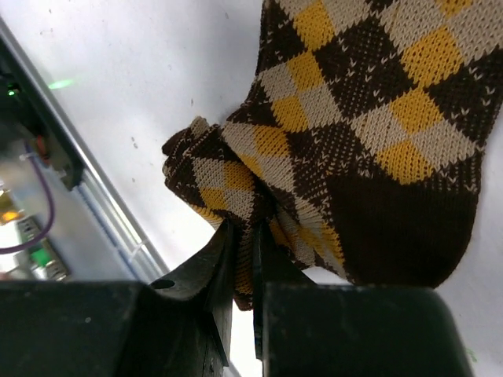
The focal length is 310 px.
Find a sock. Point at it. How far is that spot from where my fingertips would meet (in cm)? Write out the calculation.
Where the fingertips would meet: pixel (246, 225), depth ≈ 14.9 cm
Sock: pixel (377, 118), depth ≈ 9.9 cm
Forward = object depth − fingertip depth = 9.9 − 14.9 = -5.0 cm
Right of the fingertips ≈ 4.4 cm
Down from the fingertips ≈ -4.1 cm
Distance = √(forward² + right² + down²) = √((-5.0)² + 4.4² + (-4.1)²) = 7.8 cm
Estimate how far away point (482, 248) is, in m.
0.102
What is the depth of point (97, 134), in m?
0.268
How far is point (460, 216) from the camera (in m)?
0.097
